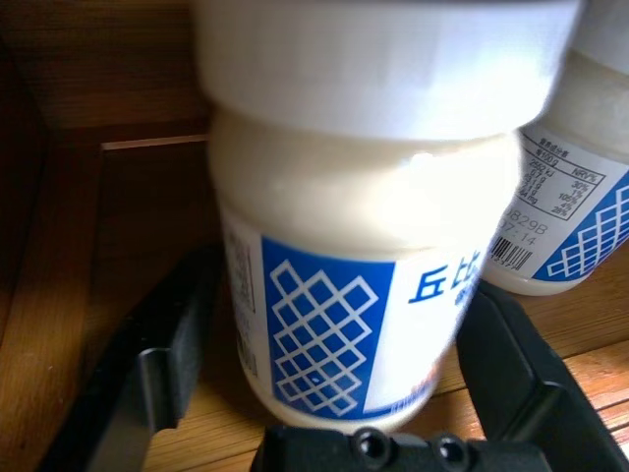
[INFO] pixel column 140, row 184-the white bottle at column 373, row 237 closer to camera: The white bottle at column 373, row 237.
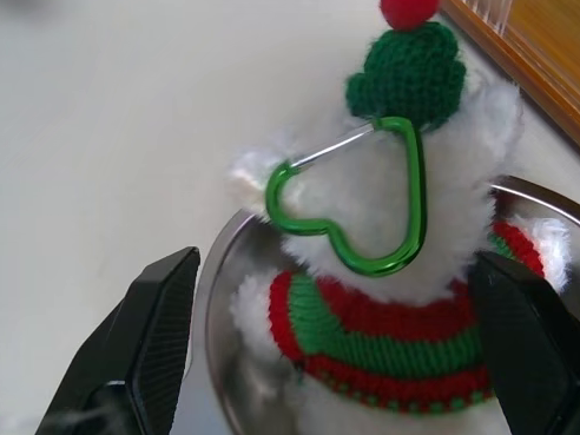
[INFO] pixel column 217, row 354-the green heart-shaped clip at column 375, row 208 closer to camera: The green heart-shaped clip at column 375, row 208.
